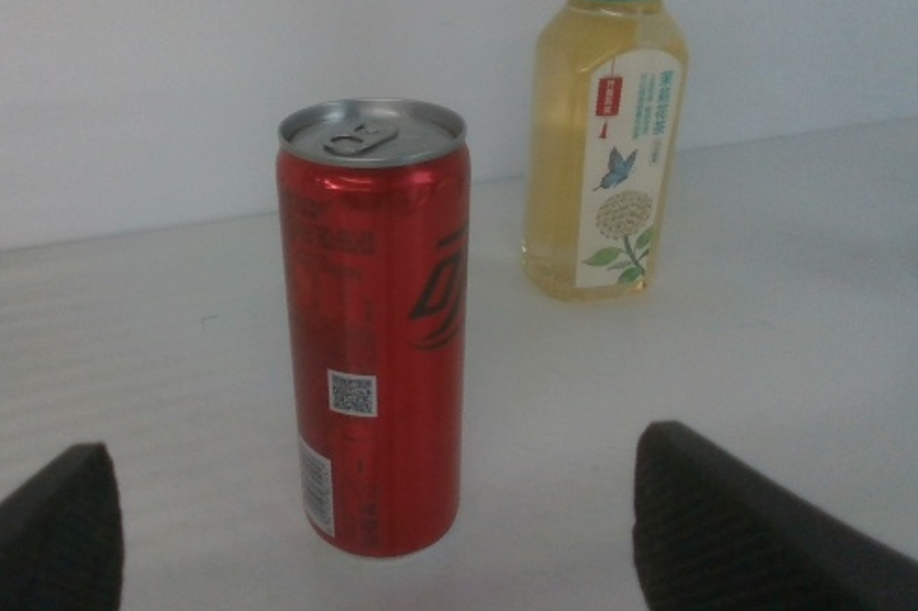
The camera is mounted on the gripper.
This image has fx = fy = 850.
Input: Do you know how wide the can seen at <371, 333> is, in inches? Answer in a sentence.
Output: Measured across, the can seen at <371, 333> comes to 2.0 inches.
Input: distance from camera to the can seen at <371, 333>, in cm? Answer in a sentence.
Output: The distance from the camera to the can seen at <371, 333> is 23.2 centimeters.
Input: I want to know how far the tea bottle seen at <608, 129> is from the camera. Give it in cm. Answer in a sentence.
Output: The camera is separated from the tea bottle seen at <608, 129> by 38.7 centimeters.
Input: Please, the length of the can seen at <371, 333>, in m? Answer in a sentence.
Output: The real-world length of the can seen at <371, 333> comes to approximately 0.149 meters.
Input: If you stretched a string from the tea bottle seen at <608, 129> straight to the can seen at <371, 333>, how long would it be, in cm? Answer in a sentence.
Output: The distance of the tea bottle seen at <608, 129> from the can seen at <371, 333> is about 20.8 centimeters.
